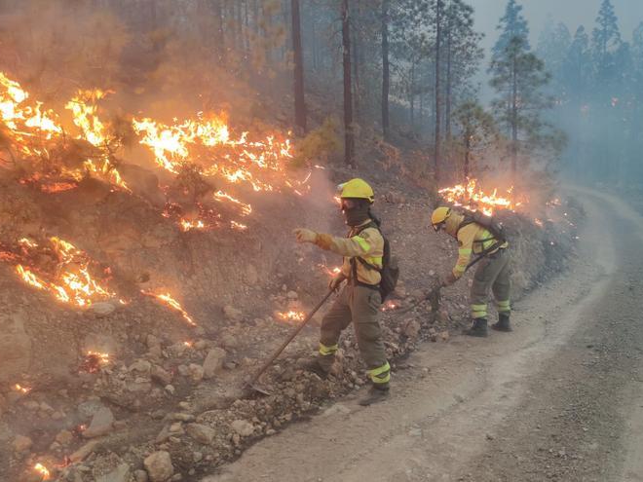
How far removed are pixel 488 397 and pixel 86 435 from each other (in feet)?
15.4

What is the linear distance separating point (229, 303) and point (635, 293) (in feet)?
32.7

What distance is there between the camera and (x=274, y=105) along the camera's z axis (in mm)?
23160

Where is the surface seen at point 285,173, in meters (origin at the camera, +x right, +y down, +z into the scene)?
(-0.84, -1.62, 11.85)

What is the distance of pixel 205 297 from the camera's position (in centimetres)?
801

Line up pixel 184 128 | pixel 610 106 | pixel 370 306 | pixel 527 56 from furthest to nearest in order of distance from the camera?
pixel 610 106 > pixel 527 56 > pixel 184 128 > pixel 370 306

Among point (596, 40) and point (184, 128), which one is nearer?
point (184, 128)

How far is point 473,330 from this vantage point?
8.78m

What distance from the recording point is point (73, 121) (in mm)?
8607

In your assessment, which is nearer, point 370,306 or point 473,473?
point 473,473

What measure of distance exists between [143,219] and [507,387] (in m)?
6.12

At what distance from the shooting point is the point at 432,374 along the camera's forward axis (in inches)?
276

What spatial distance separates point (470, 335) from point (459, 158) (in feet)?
47.4

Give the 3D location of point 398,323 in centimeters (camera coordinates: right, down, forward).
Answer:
(138, 147, 862)

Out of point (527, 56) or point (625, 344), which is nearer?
point (625, 344)

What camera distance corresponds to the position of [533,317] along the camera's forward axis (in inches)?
390

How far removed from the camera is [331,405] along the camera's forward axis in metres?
6.09

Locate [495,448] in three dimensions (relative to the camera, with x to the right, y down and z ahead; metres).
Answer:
(1.85, 2.21, 5.10)

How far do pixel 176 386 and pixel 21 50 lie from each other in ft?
40.4

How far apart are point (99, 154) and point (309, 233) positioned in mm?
4524

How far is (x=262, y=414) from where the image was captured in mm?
5716

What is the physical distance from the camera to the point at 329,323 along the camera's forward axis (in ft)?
21.4

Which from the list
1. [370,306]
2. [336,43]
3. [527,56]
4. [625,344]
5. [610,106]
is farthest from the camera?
[610,106]
